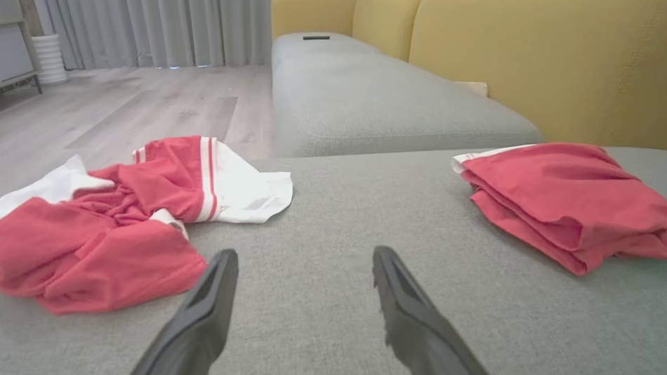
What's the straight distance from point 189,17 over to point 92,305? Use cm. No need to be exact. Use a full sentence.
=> The distance of point 189,17 from point 92,305 is about 391 centimeters.
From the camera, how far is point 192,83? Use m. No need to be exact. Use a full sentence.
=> The distance from the camera to point 192,83 is 2.80 meters.
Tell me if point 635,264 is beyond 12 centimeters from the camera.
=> yes
